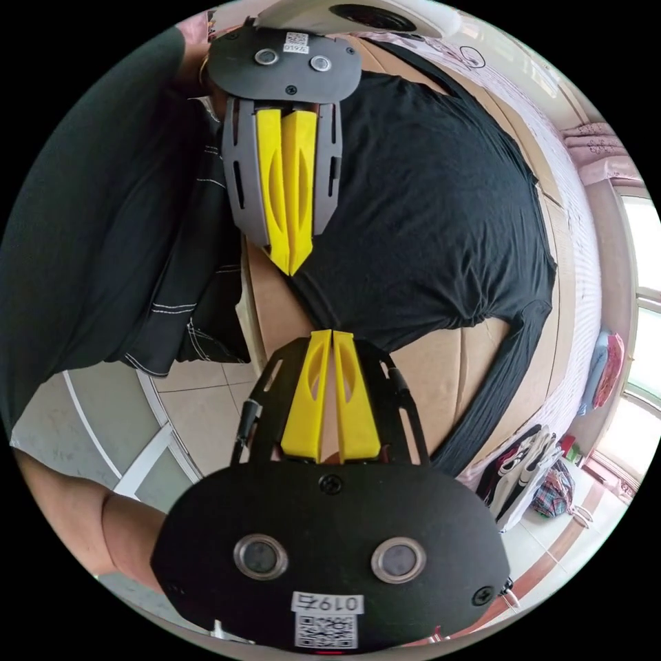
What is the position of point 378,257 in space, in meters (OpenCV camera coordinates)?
(0.052, -0.091, 0.210)

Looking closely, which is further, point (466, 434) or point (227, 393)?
point (227, 393)

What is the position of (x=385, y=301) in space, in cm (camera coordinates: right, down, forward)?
(6.0, -4.0, 21.7)

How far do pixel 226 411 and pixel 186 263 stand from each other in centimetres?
102.1

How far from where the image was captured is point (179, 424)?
0.912 meters

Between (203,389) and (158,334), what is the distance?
2.983ft

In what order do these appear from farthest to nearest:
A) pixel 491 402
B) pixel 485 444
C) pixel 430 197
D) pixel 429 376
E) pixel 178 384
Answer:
pixel 178 384 > pixel 485 444 > pixel 491 402 > pixel 429 376 > pixel 430 197

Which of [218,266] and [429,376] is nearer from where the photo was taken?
[218,266]

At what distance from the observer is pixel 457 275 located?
224mm

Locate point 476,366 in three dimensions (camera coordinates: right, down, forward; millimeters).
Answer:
(250, 53, 281)

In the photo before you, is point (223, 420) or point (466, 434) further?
point (223, 420)

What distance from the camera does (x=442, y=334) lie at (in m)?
0.253

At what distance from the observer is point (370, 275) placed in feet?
0.693

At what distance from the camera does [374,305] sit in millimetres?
217

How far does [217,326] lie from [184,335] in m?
0.062

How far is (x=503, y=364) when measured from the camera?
11.10 inches

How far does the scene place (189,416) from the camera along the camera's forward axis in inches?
36.23

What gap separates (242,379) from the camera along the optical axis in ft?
3.068

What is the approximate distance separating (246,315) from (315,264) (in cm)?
9.7

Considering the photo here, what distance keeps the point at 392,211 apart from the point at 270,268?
0.161 meters

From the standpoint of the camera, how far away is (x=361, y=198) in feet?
0.639

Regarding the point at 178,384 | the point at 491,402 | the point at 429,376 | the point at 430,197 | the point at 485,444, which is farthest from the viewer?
the point at 178,384

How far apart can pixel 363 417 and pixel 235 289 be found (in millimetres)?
234
